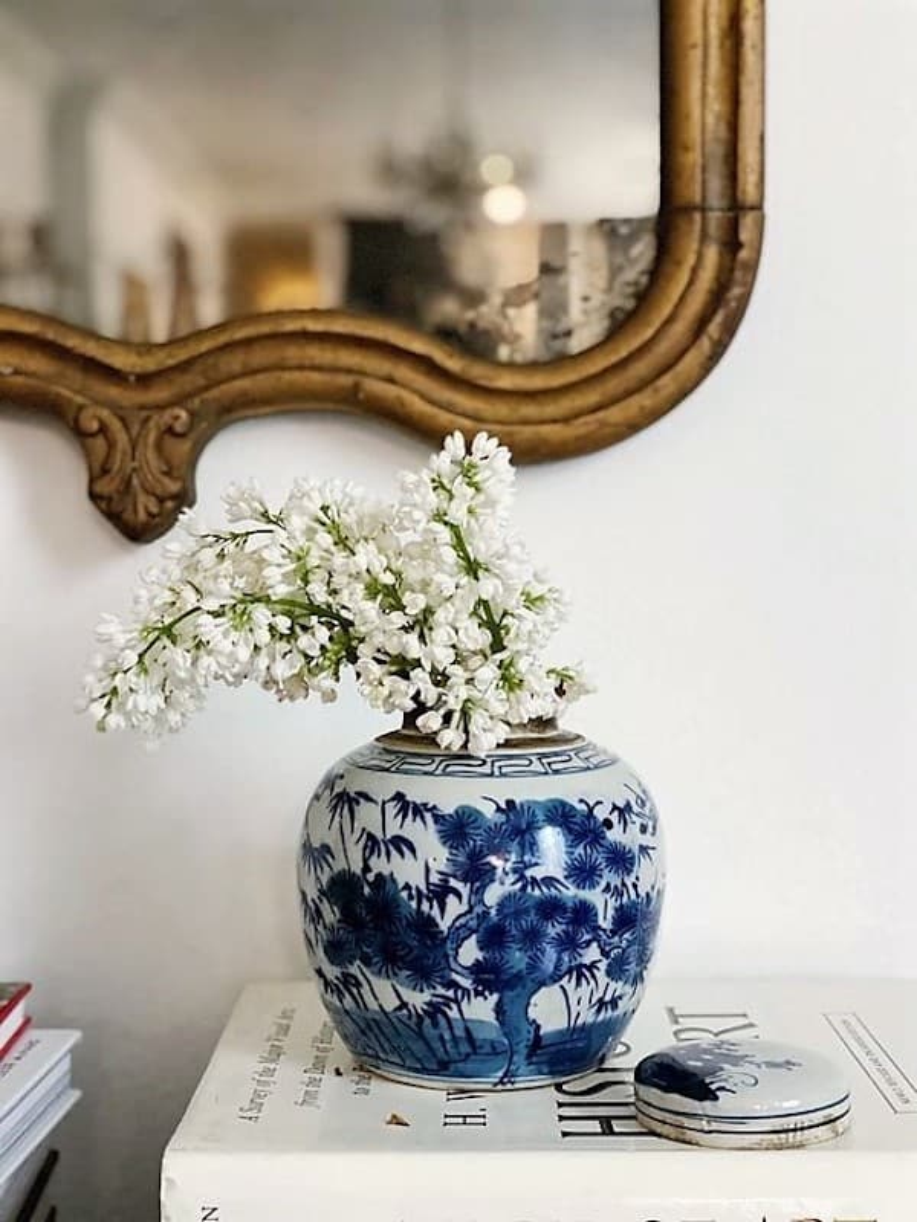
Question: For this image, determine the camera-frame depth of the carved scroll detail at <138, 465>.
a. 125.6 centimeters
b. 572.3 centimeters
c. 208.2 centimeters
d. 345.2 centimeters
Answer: a

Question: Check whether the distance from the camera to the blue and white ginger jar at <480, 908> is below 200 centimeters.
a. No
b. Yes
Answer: b

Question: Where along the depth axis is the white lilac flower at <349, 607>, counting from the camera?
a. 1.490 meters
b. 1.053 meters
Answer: b

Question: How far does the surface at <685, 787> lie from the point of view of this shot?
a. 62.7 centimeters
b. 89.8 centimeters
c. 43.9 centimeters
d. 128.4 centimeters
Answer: d

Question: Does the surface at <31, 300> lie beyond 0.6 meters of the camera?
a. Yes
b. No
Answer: a

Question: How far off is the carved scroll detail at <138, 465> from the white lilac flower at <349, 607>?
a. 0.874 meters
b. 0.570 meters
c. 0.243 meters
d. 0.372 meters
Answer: c

